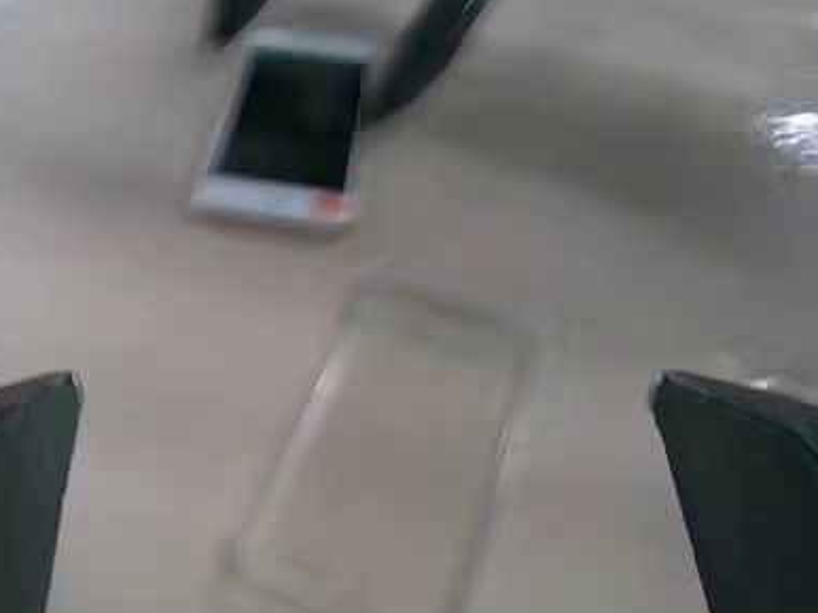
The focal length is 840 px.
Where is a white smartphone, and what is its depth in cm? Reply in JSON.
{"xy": [280, 155], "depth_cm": 31.0}
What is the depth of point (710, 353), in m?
0.26
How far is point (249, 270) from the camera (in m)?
0.28
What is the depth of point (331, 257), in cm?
28.2
